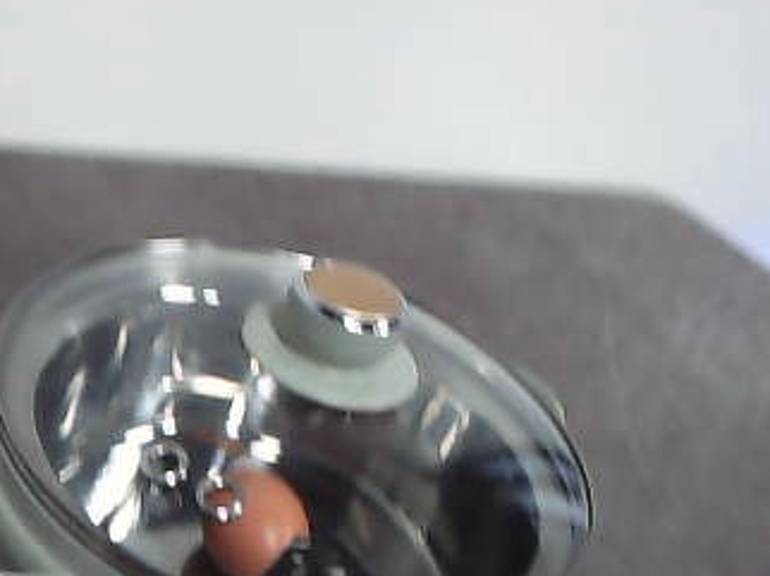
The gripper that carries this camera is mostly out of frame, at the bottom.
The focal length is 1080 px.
> In this wrist-cam shot, is the brown egg on the left or the right side of the fingers? Reply in plain English.
Left for the brown egg.
> Suppose you drive the end effector forward by 410 millimetres. Would you still come up short of the brown egg? Answer yes or no.
No.
